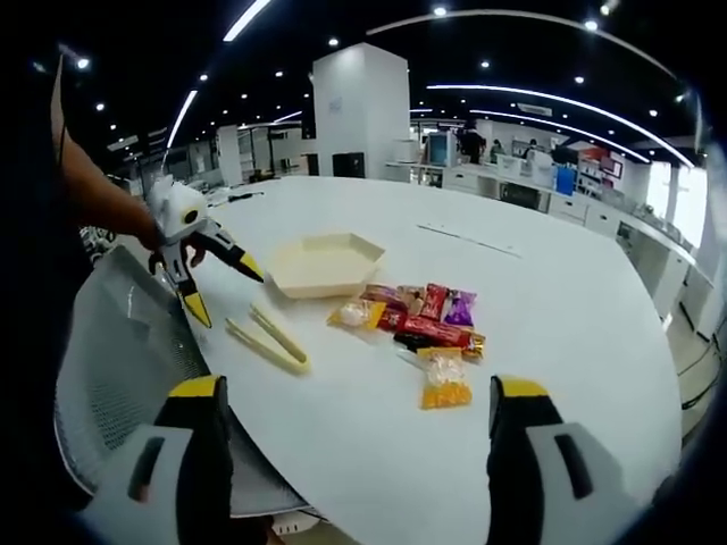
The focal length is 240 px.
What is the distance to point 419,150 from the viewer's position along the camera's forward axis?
2619 mm

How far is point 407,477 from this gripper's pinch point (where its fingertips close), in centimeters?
11.5

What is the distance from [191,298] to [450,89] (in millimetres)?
6380

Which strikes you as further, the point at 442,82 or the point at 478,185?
the point at 442,82

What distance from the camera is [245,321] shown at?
31.9 cm

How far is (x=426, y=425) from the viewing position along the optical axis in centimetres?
18.4

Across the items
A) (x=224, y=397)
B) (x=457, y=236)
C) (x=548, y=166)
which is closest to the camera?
(x=224, y=397)

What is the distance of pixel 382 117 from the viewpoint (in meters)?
2.749

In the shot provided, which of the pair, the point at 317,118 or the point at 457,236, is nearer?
the point at 457,236

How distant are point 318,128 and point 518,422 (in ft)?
12.811

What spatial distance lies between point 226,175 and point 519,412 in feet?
21.771

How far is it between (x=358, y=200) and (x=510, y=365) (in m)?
0.819

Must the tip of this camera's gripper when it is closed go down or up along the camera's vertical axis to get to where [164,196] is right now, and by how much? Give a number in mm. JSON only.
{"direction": "up", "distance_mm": 151}

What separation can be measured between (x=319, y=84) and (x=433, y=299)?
384.9 centimetres

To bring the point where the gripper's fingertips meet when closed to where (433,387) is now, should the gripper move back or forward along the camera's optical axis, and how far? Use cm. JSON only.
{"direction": "forward", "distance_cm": 8.5}

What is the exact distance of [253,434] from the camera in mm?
174

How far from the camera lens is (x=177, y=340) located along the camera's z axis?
0.923 ft

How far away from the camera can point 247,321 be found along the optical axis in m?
0.319

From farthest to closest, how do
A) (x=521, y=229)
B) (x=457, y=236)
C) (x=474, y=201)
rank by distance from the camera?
1. (x=474, y=201)
2. (x=521, y=229)
3. (x=457, y=236)

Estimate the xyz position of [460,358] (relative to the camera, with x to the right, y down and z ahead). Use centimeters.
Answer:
(10.8, 9.0, 23.1)

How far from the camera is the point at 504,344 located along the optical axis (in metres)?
0.258

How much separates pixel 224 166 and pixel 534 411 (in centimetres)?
667.2

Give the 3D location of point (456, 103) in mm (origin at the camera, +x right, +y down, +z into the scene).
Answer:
(2623, -4672, 4909)

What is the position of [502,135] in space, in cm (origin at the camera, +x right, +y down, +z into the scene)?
(395.3, -386.2, 492.8)

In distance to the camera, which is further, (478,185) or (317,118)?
(317,118)

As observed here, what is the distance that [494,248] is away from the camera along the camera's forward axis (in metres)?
0.504

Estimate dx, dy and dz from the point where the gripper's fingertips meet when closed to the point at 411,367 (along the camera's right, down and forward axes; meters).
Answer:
(0.046, 0.047, 0.119)
